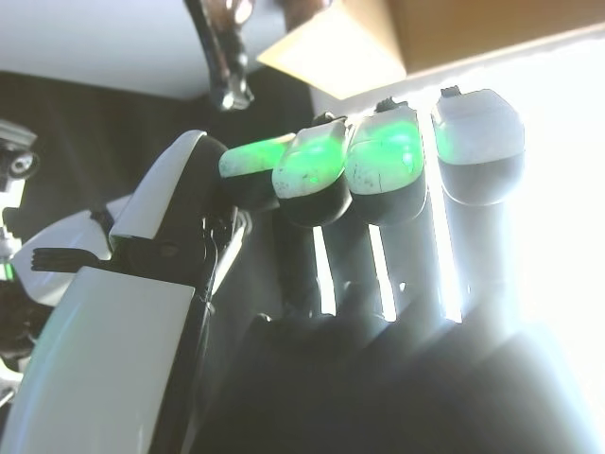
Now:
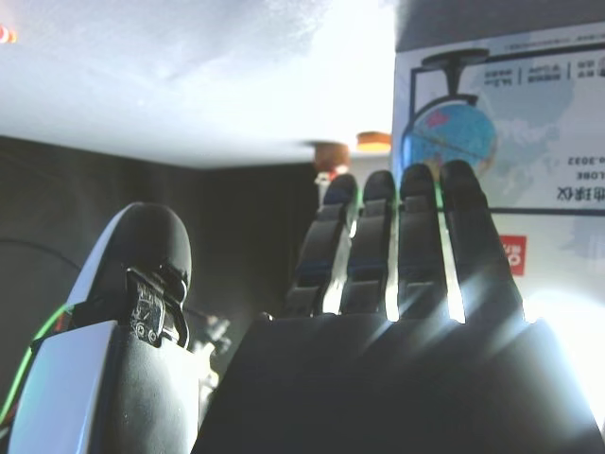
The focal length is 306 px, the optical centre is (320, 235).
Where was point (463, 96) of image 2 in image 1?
out of view
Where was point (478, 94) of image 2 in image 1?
out of view
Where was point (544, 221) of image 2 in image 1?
out of view
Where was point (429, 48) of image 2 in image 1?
out of view
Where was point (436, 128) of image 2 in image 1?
out of view
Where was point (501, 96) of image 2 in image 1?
out of view
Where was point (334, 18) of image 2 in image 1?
out of view
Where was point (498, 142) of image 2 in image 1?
out of view
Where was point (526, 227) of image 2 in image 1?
out of view
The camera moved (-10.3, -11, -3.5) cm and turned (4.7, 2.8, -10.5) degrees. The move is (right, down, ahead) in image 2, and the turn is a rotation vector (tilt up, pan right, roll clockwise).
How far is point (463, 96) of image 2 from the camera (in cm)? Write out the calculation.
Same point in image 1: out of view, so can't triangulate
Depth by eye ≈ 18.8 cm
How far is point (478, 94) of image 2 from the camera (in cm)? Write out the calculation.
Same point in image 1: out of view, so can't triangulate
Depth by eye ≈ 18.5 cm
